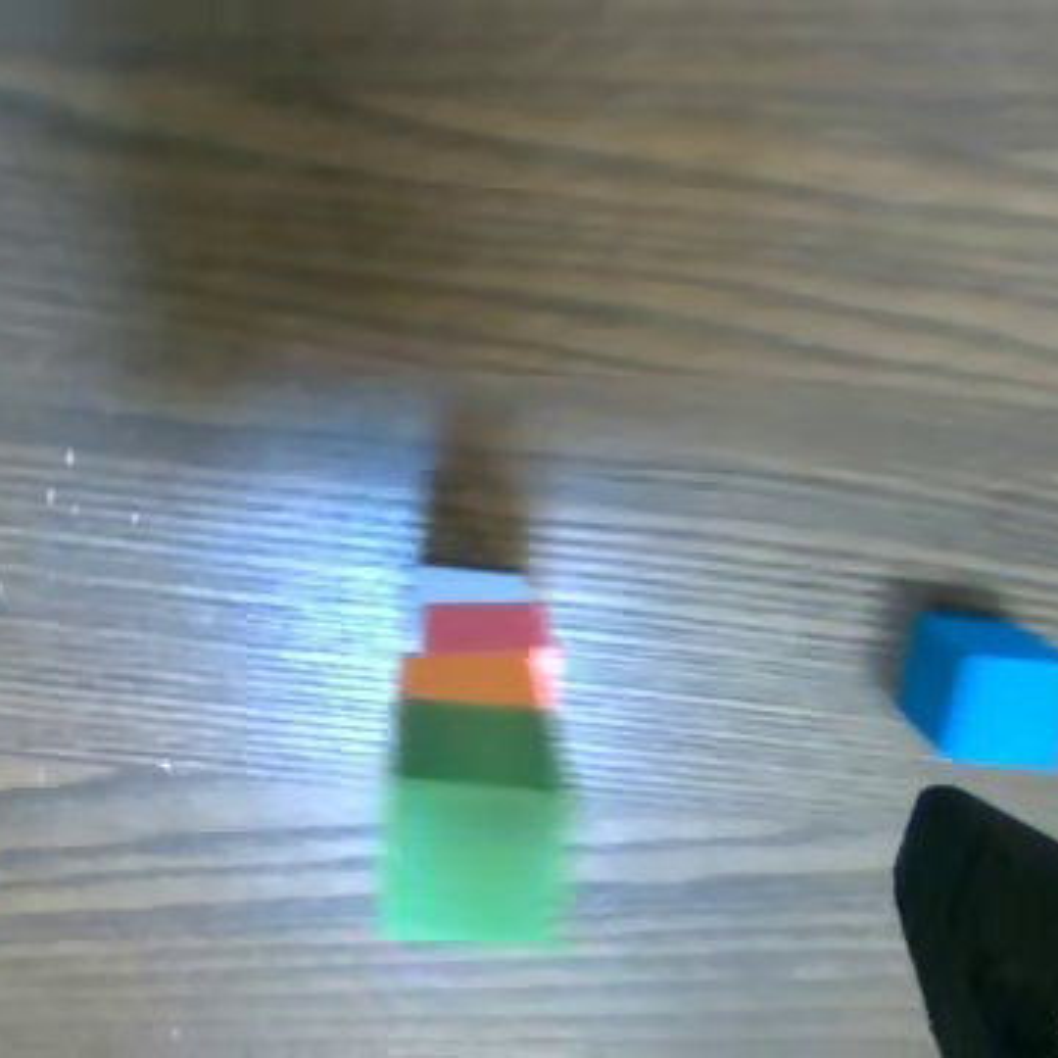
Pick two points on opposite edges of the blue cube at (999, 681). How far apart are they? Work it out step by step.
Physical size ≈ 3.3 cm
Edge pixels: (979, 763), (1013, 626)
Size in the image = sqrt((1013 - 979)^2 + (763 - 626)^2) = 141 px
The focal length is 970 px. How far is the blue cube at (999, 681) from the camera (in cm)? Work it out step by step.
Distance from the camera = focal length * physical size / size in the image = 970 * 3.3 / 141 = 22.7 cm
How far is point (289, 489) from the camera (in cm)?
22.8
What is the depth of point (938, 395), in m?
0.221
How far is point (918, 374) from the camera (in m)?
0.220
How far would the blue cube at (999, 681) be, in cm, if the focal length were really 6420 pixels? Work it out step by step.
Distance from the camera = focal length * physical size / size in the image = 6420 * 3.3 / 141 = 150.3 cm
